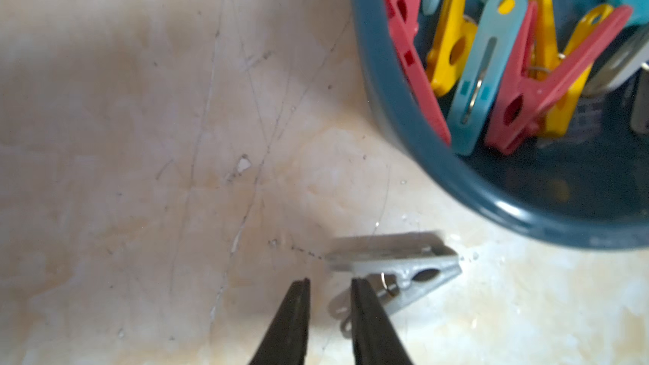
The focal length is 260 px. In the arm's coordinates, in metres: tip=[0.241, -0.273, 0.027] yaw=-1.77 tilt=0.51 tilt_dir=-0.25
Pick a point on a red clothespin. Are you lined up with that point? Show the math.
Red clothespin: pixel (527, 97)
Spot straight below the gripper: (326, 272)
Gap right in the picture: about 0.076 m
Gap up in the picture: about 0.069 m
Picture right, in the arm's axes = (cos(yaw), sin(yaw)) = (cos(-1.77), sin(-1.77)) = (-0.198, -0.980)
Picture up, in the arm's axes = (-sin(yaw), cos(yaw)) = (0.980, -0.198)
Move = gap right * picture right + gap up * picture up = 0.076 * (-0.198, -0.980) + 0.069 * (0.980, -0.198) = (0.053, -0.088) m
Target = tip + move = (0.241, -0.273) + (0.053, -0.088) = (0.294, -0.361) m
Length of the move = sqrt(0.053^2 + (-0.088)^2) = 0.103 m
Lined up (within 0.02 m)? 0.103 >= 0.02, so no
